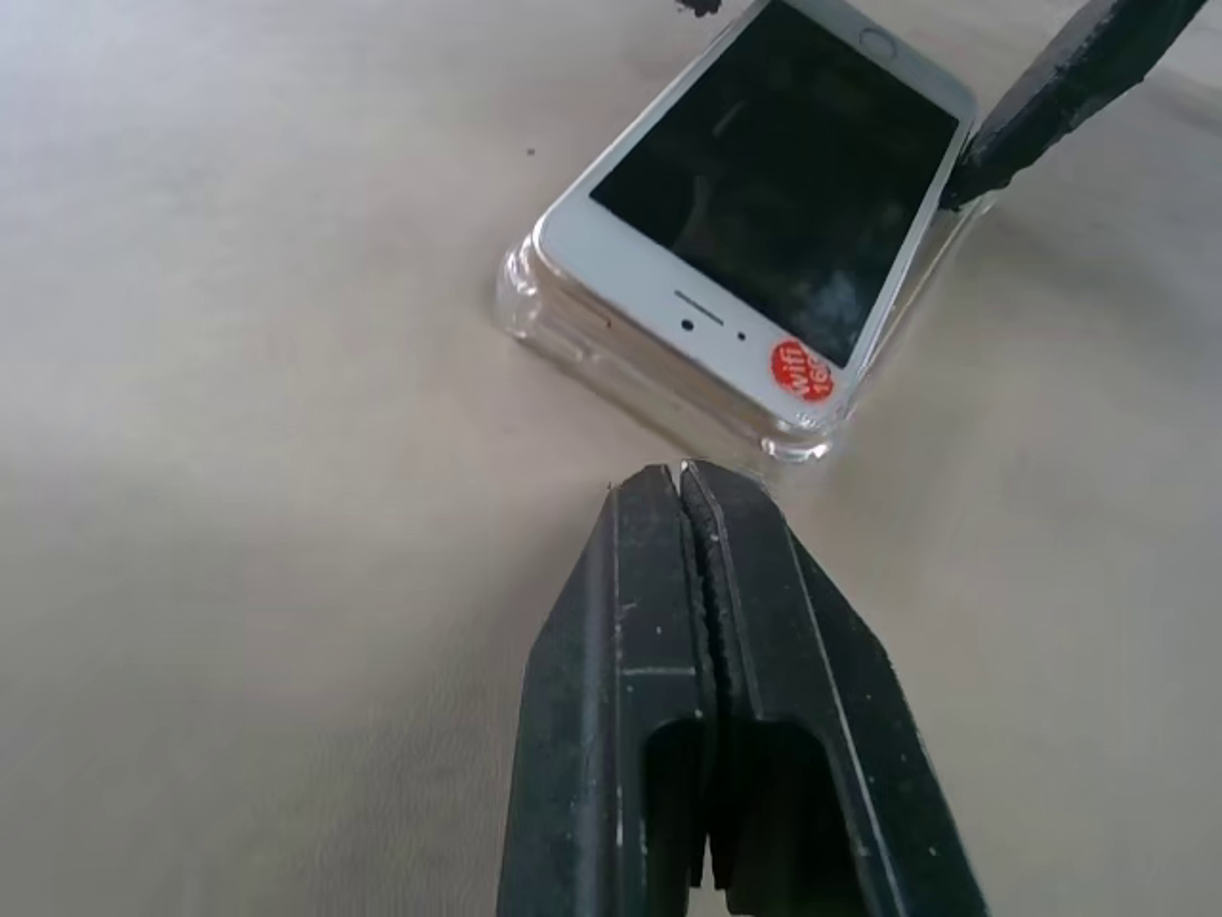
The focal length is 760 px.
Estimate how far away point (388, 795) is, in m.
0.081
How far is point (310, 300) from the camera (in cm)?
11.3
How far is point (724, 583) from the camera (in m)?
0.068
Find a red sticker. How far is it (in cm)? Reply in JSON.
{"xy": [799, 373], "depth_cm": 12.4}
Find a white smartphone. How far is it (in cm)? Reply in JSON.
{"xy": [749, 224], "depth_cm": 13.6}
